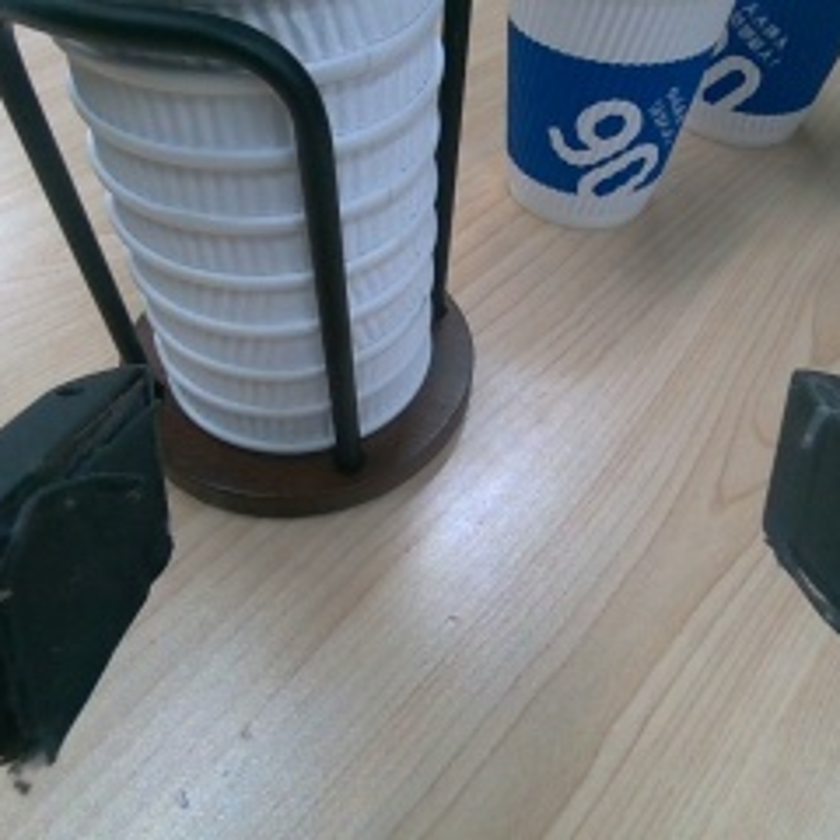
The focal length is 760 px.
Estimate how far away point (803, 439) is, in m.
0.095
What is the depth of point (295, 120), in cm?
12.9
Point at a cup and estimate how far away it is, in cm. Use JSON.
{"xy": [607, 57], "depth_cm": 23.7}
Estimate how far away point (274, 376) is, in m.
0.185
